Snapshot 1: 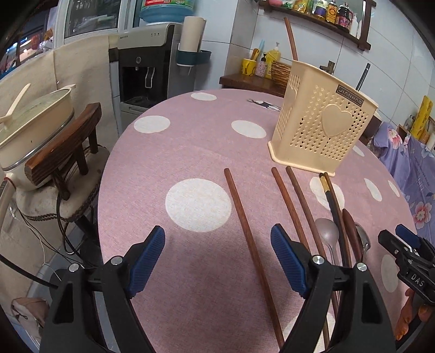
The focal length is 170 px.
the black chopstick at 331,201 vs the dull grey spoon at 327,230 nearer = dull grey spoon
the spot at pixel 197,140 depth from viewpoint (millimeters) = 254
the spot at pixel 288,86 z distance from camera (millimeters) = 201
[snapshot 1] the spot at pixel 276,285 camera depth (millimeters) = 121
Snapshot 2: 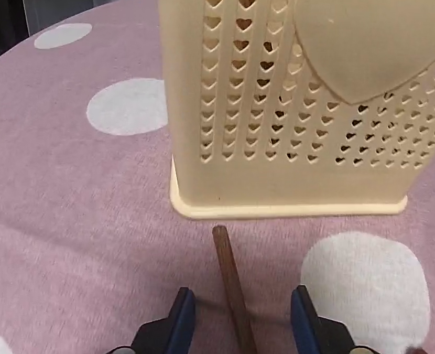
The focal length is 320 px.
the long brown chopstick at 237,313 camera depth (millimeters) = 119
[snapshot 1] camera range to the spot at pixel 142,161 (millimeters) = 204
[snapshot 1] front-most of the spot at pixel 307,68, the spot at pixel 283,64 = spot at pixel 307,68
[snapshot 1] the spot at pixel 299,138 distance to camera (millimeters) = 209
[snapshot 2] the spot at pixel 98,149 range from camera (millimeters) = 184
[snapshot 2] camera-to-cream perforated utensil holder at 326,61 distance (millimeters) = 92
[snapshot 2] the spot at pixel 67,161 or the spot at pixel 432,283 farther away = spot at pixel 67,161
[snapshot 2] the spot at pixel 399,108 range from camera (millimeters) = 108
